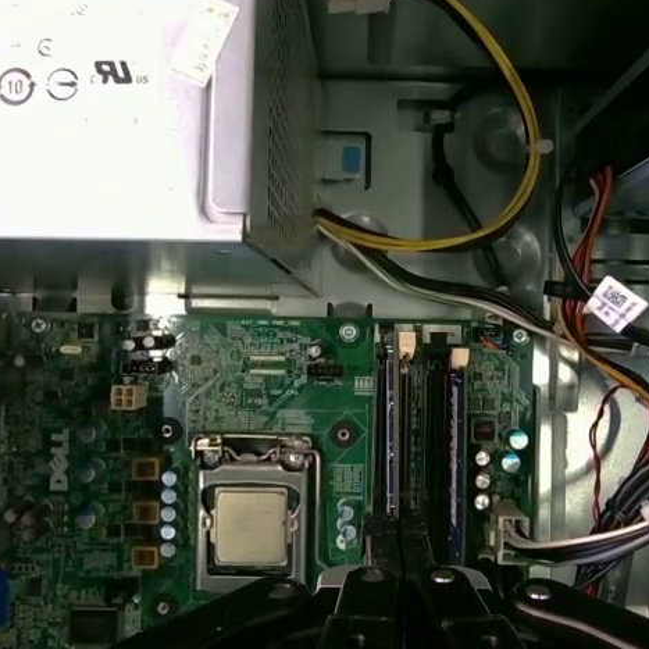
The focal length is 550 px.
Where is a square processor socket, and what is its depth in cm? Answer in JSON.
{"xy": [249, 531], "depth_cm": 22.6}
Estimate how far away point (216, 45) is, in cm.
9.4
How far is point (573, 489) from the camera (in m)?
0.241
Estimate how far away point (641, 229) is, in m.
0.240
